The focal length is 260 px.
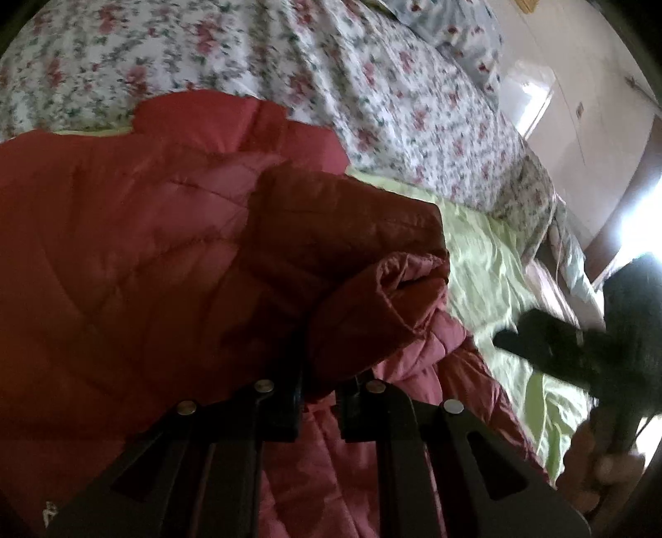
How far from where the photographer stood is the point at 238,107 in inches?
8.60

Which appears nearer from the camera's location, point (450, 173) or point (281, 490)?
point (281, 490)

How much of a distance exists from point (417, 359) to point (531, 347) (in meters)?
0.095

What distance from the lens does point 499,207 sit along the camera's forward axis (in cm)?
63.6

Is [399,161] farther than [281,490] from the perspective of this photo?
Yes

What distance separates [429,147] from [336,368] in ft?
1.623

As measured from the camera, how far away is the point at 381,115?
33.9 centimetres

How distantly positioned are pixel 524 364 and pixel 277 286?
0.419 meters

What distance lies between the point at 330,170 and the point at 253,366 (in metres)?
0.234

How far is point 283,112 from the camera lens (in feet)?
0.814

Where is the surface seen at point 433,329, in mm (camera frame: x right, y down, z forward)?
(103, 52, 210)

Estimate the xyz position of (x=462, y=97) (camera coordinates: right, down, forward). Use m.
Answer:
(0.304, -0.368, 0.386)

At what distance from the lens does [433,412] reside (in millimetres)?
68

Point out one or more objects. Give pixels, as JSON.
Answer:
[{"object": "sleeve", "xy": [372, 265]}]

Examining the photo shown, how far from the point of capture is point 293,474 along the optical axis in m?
0.115

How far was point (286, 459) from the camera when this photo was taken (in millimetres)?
120

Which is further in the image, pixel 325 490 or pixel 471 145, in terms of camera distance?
pixel 471 145

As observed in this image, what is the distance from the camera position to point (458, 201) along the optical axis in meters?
0.550
